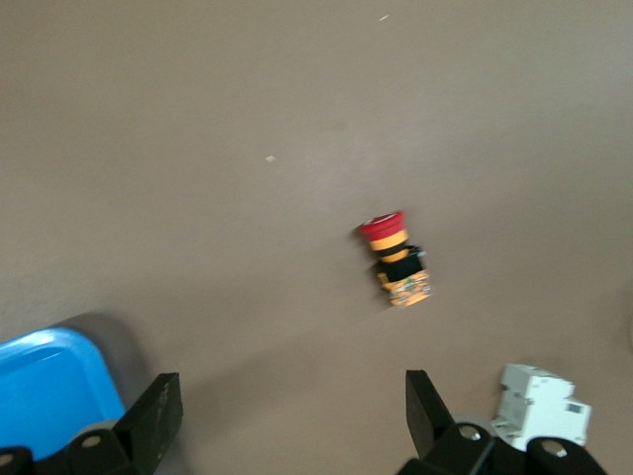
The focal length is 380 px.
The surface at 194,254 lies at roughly 0.323m from the camera.
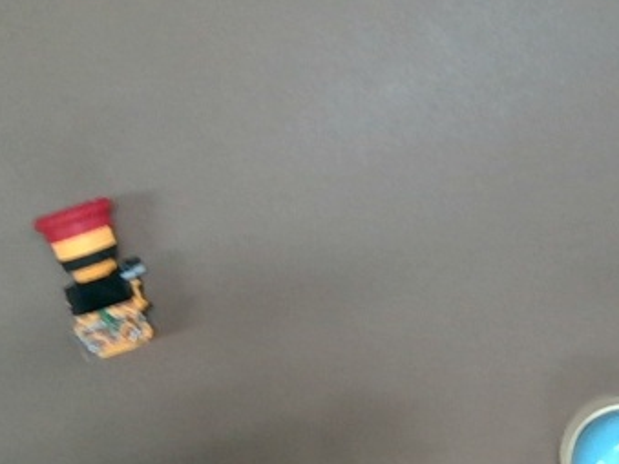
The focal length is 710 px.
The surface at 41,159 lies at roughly 0.386m from the camera.
